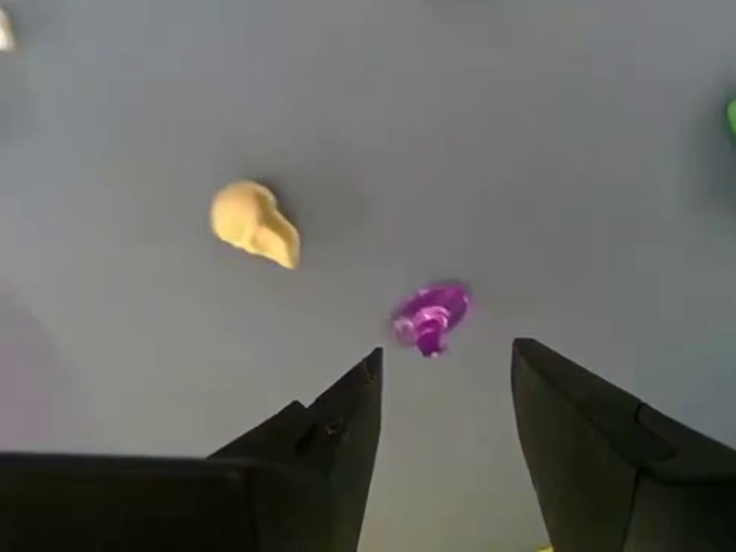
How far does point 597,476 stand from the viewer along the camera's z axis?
70mm

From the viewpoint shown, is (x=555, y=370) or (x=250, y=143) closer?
(x=555, y=370)

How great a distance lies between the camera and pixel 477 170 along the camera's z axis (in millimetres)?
123

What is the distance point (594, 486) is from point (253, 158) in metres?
0.104

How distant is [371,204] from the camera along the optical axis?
12.9 centimetres

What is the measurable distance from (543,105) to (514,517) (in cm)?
13.2

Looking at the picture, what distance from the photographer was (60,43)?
0.122 metres

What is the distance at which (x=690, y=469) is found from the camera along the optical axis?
0.179 feet

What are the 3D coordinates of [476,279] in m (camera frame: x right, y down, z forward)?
(0.029, 0.001, 0.134)

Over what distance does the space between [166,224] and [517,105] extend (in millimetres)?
96

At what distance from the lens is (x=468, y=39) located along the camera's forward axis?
0.112 m

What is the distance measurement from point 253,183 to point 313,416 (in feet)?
0.251

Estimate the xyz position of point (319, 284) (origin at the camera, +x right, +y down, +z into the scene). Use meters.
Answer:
(-0.013, 0.002, 0.139)

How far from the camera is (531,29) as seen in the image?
0.361ft

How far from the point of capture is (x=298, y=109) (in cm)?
12.2

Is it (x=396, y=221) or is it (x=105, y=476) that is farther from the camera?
(x=396, y=221)

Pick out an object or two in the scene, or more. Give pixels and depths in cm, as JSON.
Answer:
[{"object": "purple trinket", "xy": [433, 316], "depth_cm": 13.4}]

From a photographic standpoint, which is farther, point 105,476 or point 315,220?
point 315,220
